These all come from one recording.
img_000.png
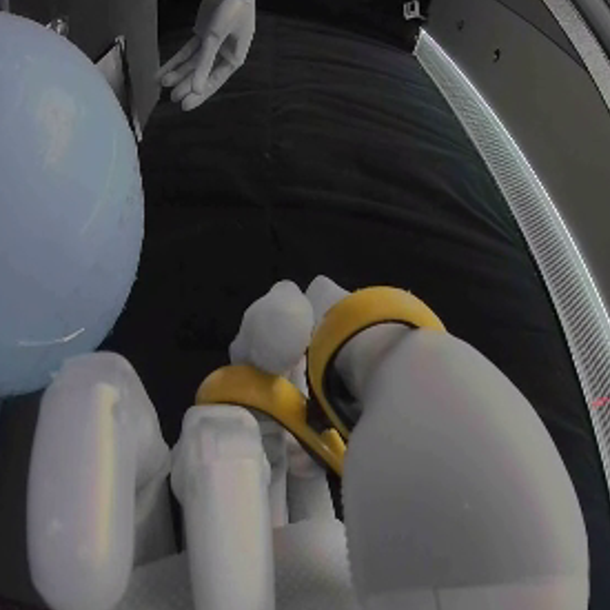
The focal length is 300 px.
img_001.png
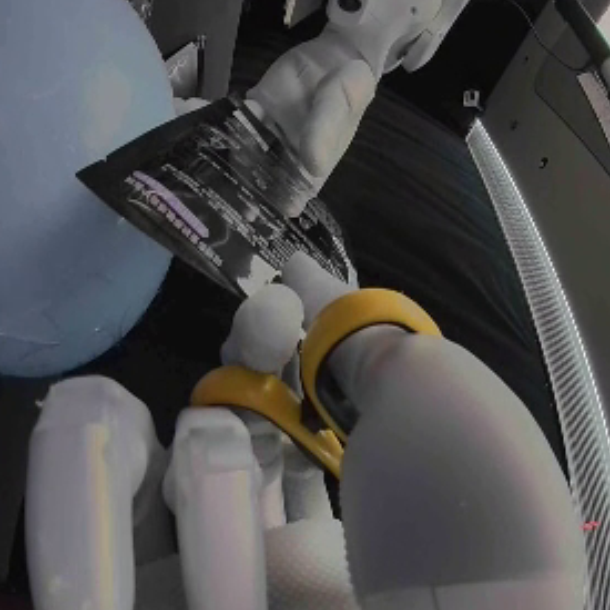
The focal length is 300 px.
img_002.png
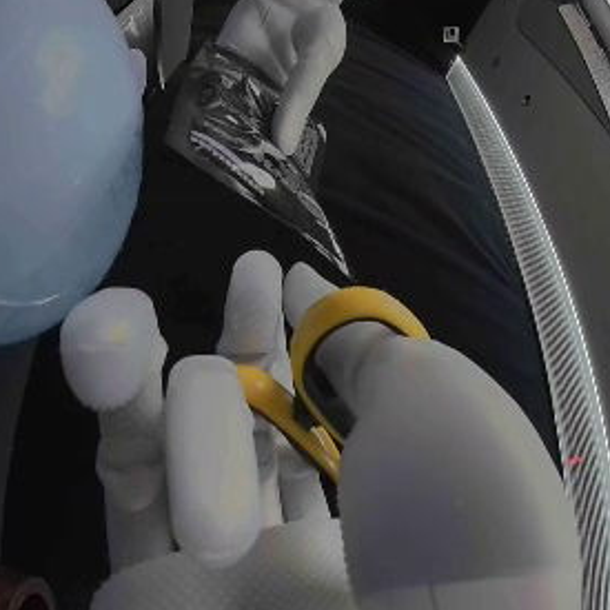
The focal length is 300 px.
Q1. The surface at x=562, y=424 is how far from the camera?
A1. ~0.98 m

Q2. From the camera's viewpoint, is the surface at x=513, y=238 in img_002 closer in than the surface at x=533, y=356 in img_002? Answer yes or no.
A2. no

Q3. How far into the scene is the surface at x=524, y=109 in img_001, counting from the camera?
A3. ~1.82 m

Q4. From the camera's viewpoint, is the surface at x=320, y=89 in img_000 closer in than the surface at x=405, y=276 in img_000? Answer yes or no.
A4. no

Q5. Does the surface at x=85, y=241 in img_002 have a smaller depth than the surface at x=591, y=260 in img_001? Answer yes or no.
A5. yes

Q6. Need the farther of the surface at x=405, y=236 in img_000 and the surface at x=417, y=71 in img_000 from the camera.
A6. the surface at x=417, y=71 in img_000

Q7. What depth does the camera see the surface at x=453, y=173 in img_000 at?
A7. ~1.43 m

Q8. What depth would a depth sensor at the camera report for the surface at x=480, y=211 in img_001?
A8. ~1.78 m

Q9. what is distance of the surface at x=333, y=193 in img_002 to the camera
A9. ~1.04 m

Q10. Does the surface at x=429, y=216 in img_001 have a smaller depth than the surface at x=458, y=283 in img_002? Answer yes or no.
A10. no

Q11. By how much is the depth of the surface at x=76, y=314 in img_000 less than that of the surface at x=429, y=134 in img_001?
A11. 2.03 m

